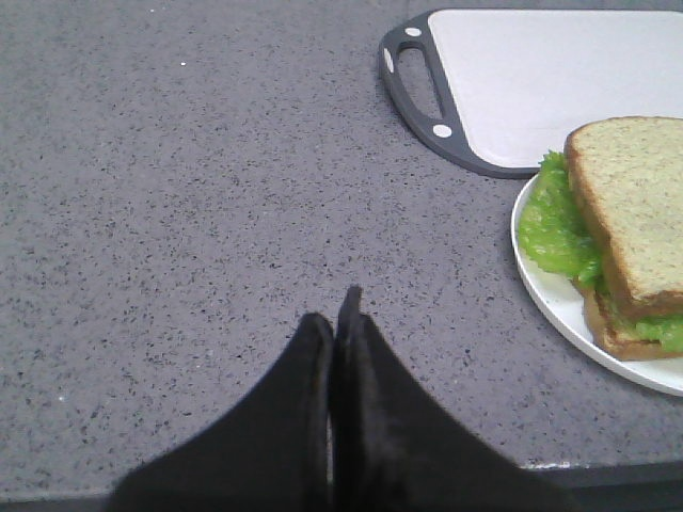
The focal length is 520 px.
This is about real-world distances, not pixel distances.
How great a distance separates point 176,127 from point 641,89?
0.401 metres

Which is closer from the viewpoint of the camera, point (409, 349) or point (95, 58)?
point (409, 349)

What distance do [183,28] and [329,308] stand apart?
350mm

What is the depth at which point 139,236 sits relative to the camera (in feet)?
1.124

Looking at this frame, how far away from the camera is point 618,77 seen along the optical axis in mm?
477

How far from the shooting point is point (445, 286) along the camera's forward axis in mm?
327

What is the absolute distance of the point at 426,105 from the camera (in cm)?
44.9

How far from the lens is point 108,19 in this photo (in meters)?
0.519

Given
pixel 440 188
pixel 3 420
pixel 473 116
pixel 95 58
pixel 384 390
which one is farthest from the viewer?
pixel 95 58

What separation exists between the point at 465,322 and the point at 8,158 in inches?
13.52

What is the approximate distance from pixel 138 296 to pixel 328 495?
253 millimetres

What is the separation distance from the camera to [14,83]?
44.5cm

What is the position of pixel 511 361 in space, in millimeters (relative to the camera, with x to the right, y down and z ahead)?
(95, 72, 296)

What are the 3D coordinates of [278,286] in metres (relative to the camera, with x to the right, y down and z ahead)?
(-0.040, 0.033, 0.322)

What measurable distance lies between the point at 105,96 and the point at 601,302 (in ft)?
1.318

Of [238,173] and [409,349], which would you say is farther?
[238,173]

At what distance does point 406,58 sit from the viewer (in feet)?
1.628

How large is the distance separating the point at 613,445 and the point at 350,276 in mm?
166

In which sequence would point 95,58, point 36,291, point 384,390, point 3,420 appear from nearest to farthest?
point 384,390
point 3,420
point 36,291
point 95,58

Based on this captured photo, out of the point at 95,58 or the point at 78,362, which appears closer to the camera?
the point at 78,362

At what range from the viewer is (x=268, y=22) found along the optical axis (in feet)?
1.735

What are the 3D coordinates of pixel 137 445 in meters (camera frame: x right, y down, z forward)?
(-0.100, 0.104, 0.257)

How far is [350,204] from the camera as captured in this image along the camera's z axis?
370 mm
